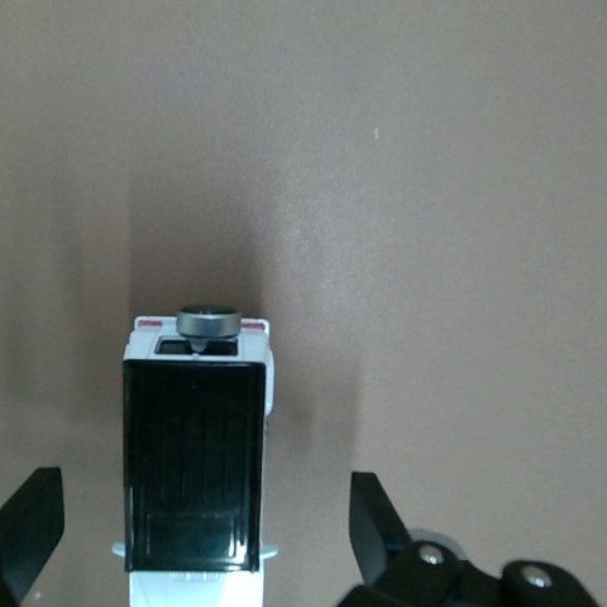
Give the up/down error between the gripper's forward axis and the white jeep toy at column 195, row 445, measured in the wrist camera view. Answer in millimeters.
The white jeep toy at column 195, row 445 is 23 mm up.
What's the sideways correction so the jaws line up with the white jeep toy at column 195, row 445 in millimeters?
Maybe 3 mm to the left.
